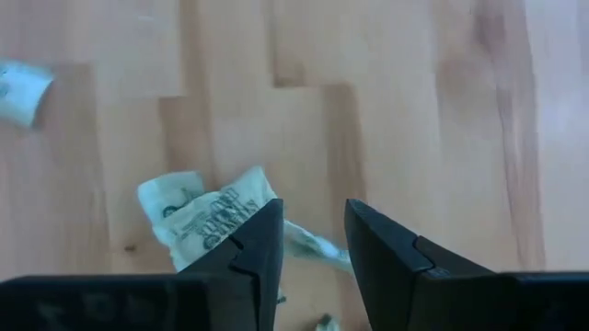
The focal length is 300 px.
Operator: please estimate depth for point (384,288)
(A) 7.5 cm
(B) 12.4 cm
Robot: A
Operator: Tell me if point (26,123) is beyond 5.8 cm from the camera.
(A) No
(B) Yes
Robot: B
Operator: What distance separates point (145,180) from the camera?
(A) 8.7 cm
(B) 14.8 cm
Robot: B
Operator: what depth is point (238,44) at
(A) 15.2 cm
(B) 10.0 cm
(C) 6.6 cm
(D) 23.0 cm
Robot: A
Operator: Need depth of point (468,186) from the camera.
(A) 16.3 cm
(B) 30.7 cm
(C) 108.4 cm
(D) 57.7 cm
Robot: A
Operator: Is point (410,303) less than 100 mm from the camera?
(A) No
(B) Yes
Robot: B
